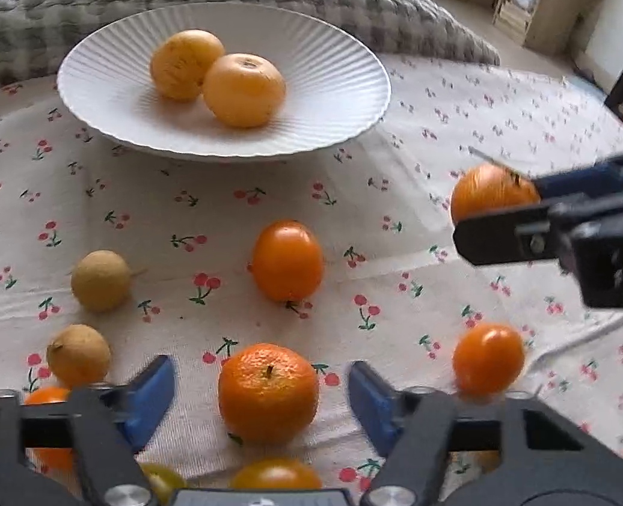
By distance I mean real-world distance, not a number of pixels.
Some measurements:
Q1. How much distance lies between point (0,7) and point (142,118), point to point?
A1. 183 millimeters

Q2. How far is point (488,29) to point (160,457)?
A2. 2140 millimeters

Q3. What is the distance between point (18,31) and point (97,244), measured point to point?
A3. 213 millimeters

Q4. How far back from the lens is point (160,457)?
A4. 150 millimeters

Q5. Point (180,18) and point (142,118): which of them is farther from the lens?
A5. Point (180,18)

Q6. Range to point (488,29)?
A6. 1760 millimeters

